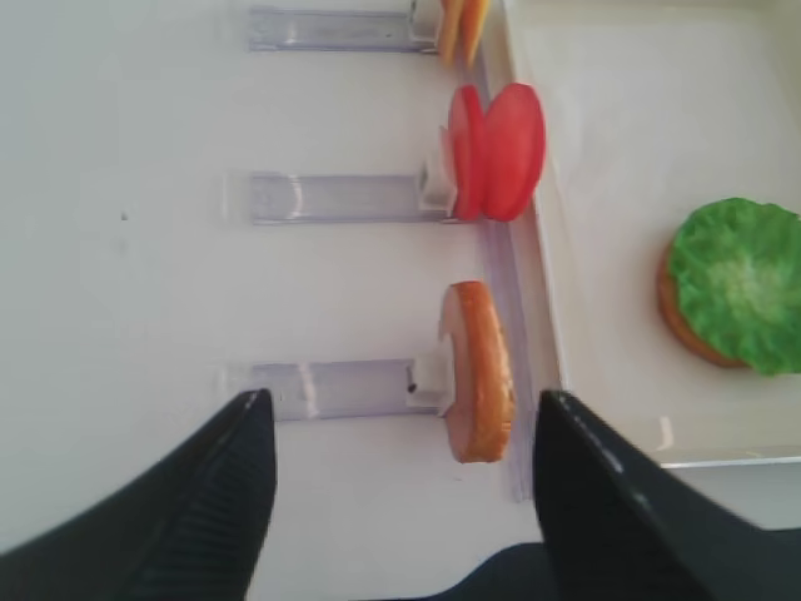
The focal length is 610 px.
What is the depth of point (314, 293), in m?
0.382
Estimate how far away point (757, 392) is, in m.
0.391
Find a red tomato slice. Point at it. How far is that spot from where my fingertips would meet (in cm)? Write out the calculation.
Where the fingertips would meet: at (407, 414), depth ≈ 12.1 cm
Red tomato slice: at (513, 122), depth ≈ 35.8 cm
Forward = object depth - fingertip depth = 35.8 - 12.1 = 23.7 cm
Right of the fingertips ≈ 6.4 cm
Down from the fingertips ≈ -11.6 cm
Straight-line distance = √(forward² + right² + down²) = √(23.7² + 6.4² + (-11.6)²) = 27.2 cm
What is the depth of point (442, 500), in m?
0.350
